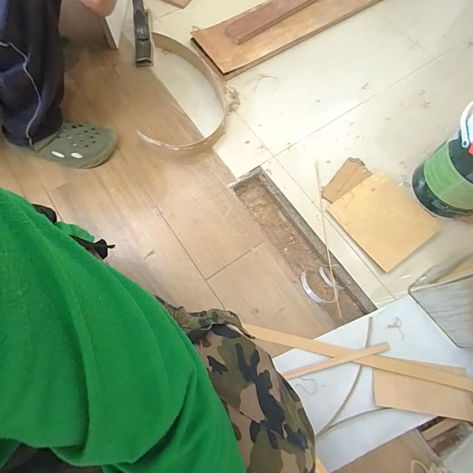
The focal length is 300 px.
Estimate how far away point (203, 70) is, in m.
0.808
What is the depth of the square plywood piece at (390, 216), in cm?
71.8
